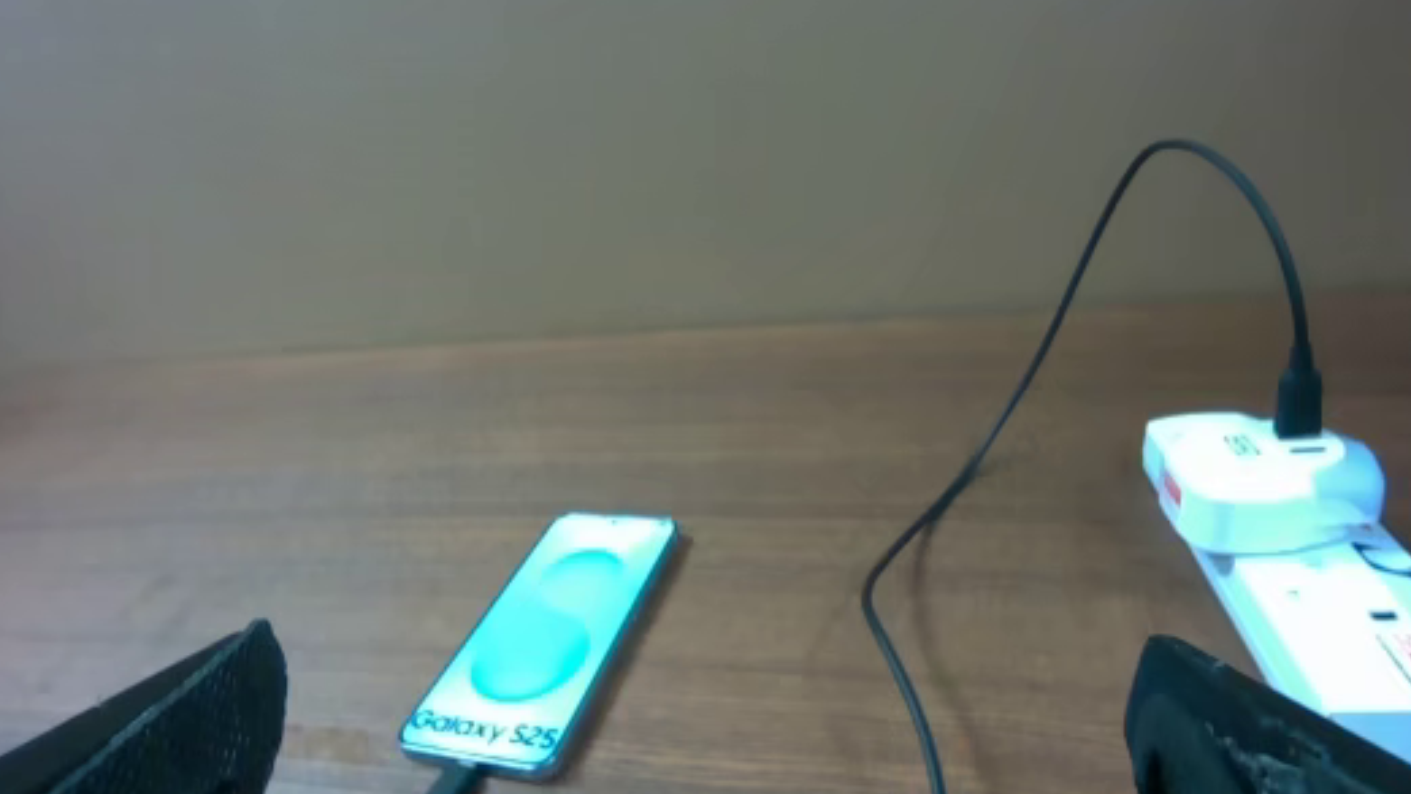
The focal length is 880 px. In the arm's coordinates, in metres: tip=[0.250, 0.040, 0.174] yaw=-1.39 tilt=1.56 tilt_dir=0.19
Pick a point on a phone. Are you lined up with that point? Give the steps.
Phone: pixel (494, 719)
Going straight down, the gripper lands: below the image
Offset right in the image ≈ -0.108 m
Offset up in the image ≈ 0.169 m
Image right, in the arm's axes = (cos(yaw), sin(yaw)) = (cos(-1.39), sin(-1.39)) = (0.180, -0.984)
Image up, in the arm's axes = (-sin(yaw), cos(yaw)) = (0.984, 0.180)
Move = offset right * image right + offset up * image up = -0.108 * (0.180, -0.984) + 0.169 * (0.984, 0.180) = (0.147, 0.137) m
New position = tip + move = (0.250, 0.040) + (0.147, 0.137) = (0.397, 0.177) m
Length of the move = sqrt(0.147^2 + 0.137^2) = 0.201 m
Lined up (within 0.02 m)? 0.201 >= 0.02, so no
